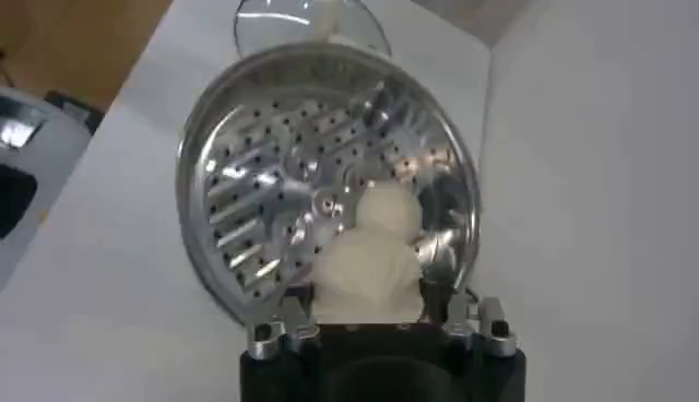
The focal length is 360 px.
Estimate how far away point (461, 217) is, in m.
0.37
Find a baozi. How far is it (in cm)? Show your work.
Location: (367, 275)
Endpoints: (312, 275), (419, 275)
Size in the image = 419 − 312 = 107 px
True size ≈ 6.2 cm
Distance from the camera = focal length × true size / size in the image = 360 × 6.2 / 107 = 20.9 cm
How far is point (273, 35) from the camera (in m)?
0.59
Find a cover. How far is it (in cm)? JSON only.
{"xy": [311, 20], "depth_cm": 63.2}
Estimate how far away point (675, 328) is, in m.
0.30
